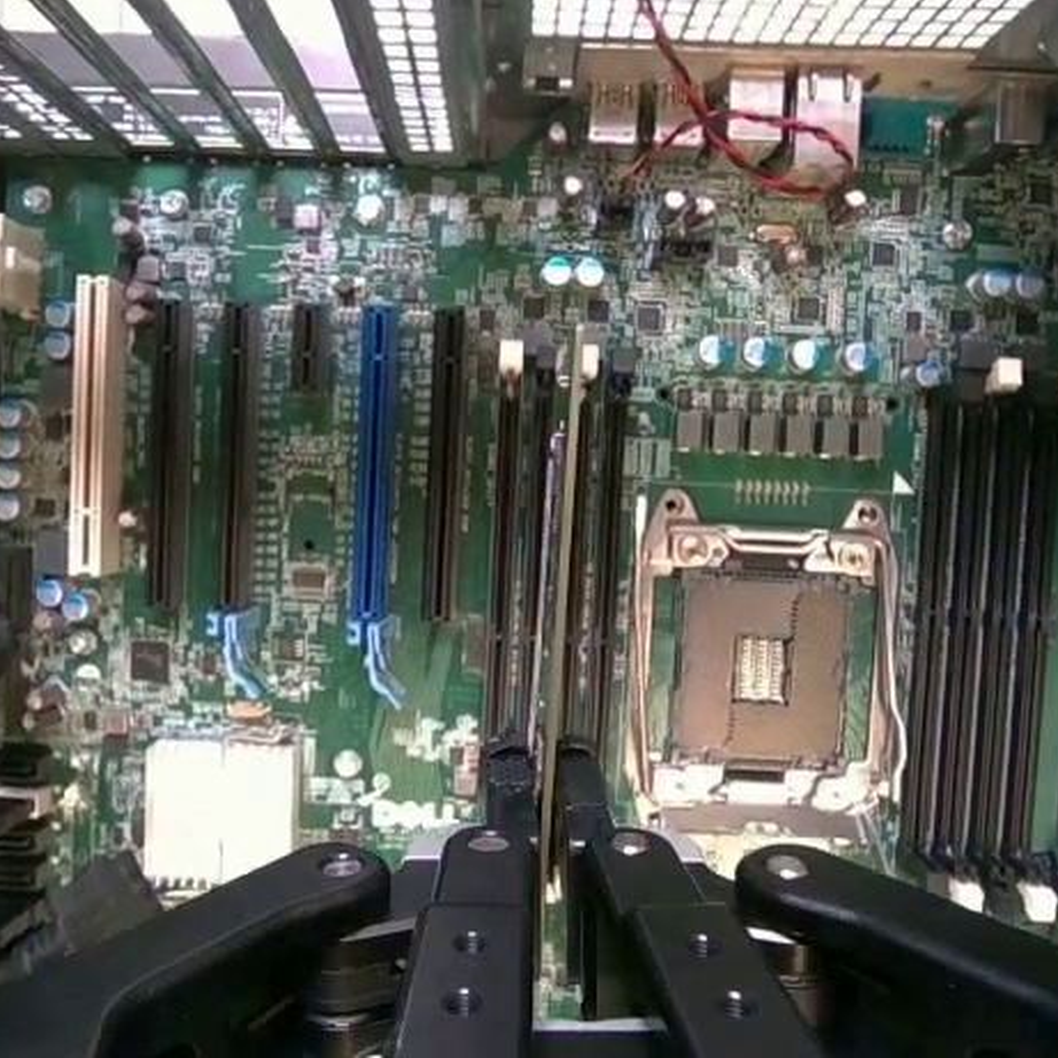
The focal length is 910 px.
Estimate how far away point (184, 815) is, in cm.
26.3
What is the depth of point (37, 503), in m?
0.269
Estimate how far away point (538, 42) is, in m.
0.227
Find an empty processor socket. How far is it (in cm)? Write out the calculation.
Pixel: (756, 657)
Endpoints: (753, 768), (768, 573)
Apparent size = √((768 - 753)² + (768 - 573)²) = 196 px
True size ≈ 5.7 cm
Depth = focal length × true size / apparent size = 910 × 5.7 / 196 = 26.5 cm
